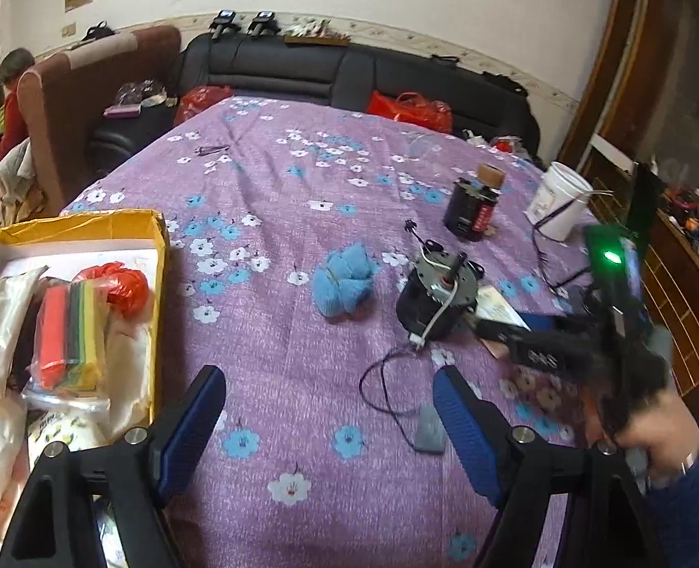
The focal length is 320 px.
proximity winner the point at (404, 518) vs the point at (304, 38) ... point at (404, 518)
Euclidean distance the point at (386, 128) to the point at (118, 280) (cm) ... 58
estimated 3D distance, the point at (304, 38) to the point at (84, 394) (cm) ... 156
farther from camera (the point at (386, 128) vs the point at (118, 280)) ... point at (386, 128)
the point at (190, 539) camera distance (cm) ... 13
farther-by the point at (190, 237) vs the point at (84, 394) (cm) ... 17
